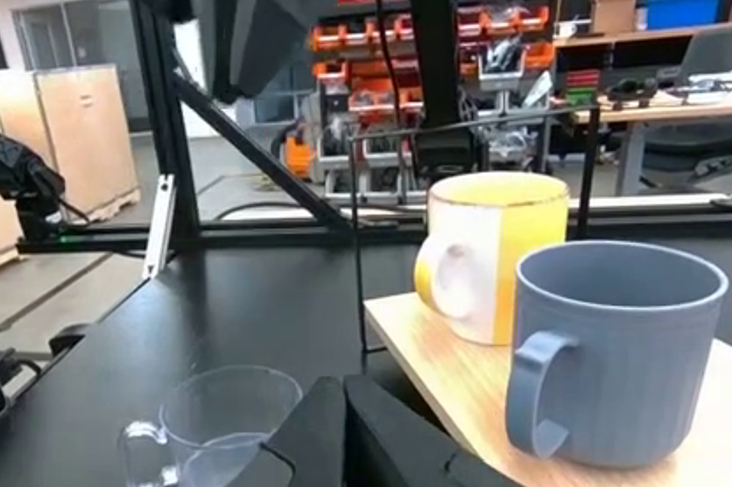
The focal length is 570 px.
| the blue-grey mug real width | 8.2 cm |
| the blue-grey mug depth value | 23.1 cm |
